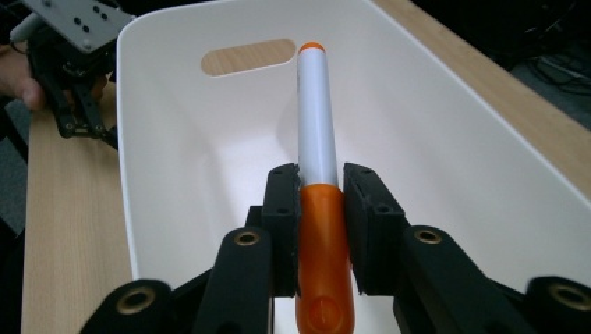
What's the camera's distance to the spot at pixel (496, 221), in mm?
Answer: Somewhere near 175 millimetres.
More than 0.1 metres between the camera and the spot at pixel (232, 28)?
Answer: Yes
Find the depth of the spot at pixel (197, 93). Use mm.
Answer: It's 260 millimetres away.
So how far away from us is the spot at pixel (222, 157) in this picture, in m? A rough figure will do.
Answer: The spot at pixel (222, 157) sits about 0.31 metres away.
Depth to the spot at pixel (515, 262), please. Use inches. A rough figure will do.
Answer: 7 inches from the camera.
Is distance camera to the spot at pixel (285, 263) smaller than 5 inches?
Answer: Yes
